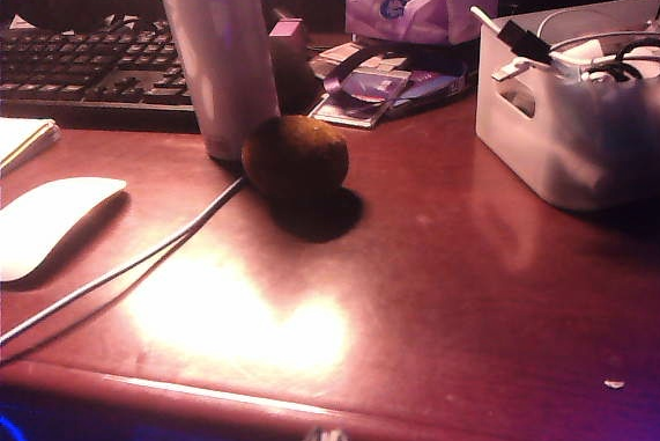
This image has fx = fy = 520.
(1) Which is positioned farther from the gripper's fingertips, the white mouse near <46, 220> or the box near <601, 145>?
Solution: The white mouse.
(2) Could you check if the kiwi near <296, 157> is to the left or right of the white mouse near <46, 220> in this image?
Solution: Right.
